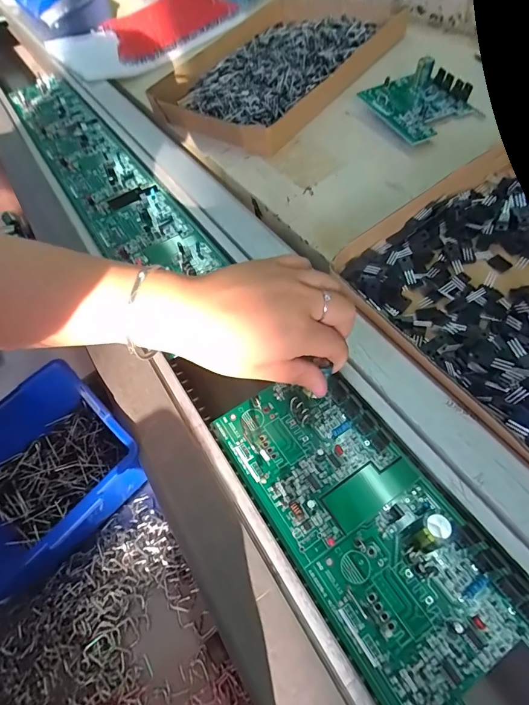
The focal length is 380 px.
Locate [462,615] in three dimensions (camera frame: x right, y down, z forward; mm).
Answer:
(102, 135, 195)

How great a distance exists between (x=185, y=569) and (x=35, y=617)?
0.10 metres

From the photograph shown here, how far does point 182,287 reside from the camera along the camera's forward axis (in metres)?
0.22

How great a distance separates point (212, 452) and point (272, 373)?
67mm

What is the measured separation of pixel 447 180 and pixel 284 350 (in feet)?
0.78

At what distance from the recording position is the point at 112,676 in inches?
9.09

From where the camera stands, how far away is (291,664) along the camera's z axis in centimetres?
18.2

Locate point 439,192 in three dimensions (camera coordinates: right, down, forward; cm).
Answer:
(15.2, -13.9, 33.0)

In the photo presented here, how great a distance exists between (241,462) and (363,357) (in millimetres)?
113

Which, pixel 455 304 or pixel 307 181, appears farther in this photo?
pixel 307 181

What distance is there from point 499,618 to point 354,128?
1.555 feet

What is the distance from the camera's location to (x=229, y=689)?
22.3 centimetres

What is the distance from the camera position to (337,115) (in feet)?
1.55

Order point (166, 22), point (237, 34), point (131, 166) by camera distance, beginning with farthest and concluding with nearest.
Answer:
point (166, 22) → point (237, 34) → point (131, 166)

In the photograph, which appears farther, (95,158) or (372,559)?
(95,158)

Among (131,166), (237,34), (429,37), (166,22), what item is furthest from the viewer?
(166,22)

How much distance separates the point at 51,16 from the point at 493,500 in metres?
1.07

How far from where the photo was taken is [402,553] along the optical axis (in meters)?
0.21

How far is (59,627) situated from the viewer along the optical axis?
24.6 centimetres

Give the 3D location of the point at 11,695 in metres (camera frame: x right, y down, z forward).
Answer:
(-0.157, 0.213, 0.234)

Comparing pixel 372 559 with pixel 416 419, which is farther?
pixel 416 419

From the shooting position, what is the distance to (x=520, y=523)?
0.20m

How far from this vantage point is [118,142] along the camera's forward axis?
0.53 metres
